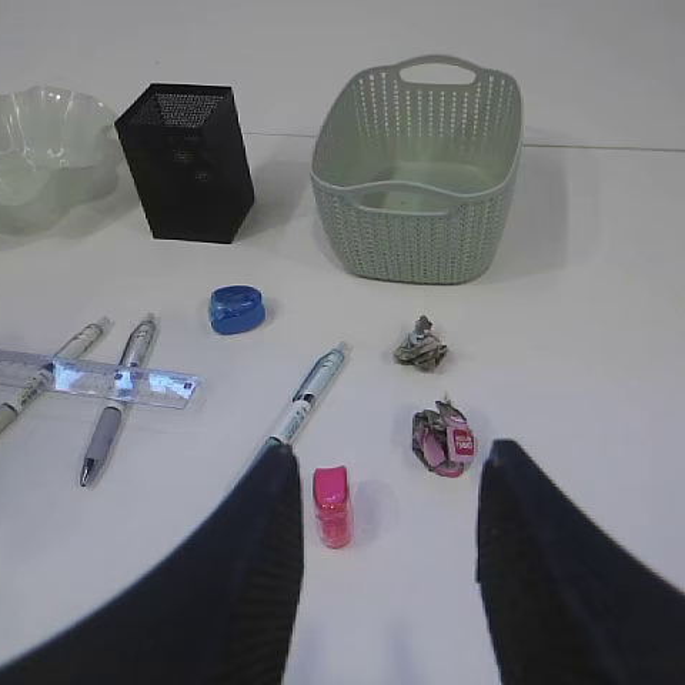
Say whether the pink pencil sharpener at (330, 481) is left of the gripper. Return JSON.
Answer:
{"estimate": true}
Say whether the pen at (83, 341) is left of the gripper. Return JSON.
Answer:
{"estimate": true}
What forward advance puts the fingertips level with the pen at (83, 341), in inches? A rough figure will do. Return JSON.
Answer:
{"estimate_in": 14}
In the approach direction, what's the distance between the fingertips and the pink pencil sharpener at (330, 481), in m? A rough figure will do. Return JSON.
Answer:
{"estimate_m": 0.21}
